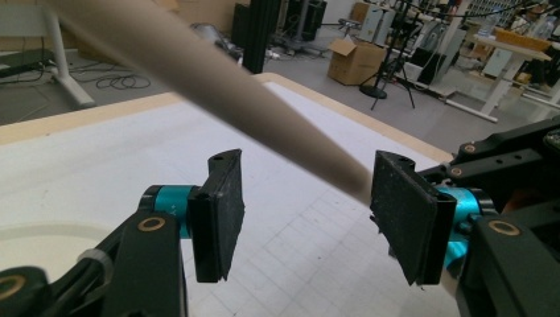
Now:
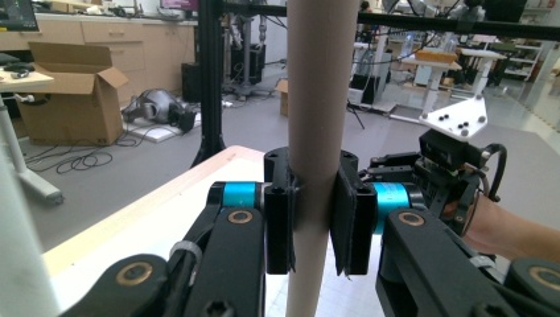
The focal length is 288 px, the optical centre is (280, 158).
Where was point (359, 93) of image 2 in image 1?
[418, 69]
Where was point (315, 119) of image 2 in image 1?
moved
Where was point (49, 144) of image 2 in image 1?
[94, 59]
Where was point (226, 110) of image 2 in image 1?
[271, 60]
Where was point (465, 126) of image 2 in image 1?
out of view
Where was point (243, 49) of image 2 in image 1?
[302, 1]
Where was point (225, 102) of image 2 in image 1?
[272, 53]
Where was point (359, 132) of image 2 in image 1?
[408, 111]
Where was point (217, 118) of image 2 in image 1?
[260, 56]
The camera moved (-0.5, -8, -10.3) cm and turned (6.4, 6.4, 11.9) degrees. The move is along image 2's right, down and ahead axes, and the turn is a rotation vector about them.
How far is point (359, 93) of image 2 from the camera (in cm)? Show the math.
Same point in image 1: (418, 69)
Lens distortion: small
With the camera's turn undone = (418, 69) rotated by (-6.4, -6.4, -11.9) degrees = (361, 85)
Disparity in y = 85 - 93 = -8 px, too small to triangulate
Estimated depth ≈ 359.6 cm
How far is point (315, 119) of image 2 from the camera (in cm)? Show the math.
Same point in image 1: it moved, so can't triangulate
Estimated depth ≈ 7.7 cm
